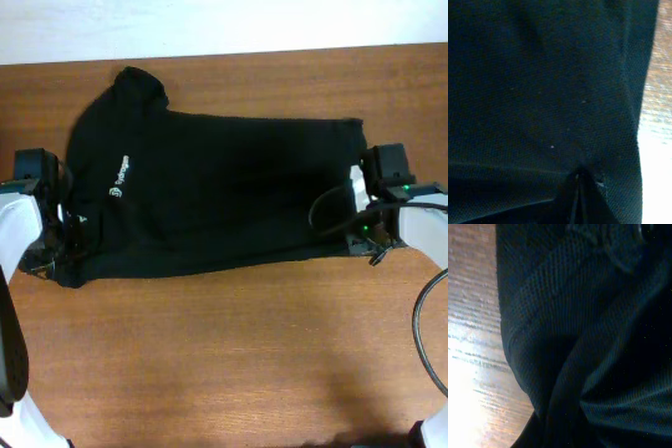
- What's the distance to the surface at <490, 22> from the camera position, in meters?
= 0.086
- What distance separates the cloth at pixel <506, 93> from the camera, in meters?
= 0.094
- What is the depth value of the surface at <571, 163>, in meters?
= 0.097
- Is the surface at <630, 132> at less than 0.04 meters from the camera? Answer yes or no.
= No
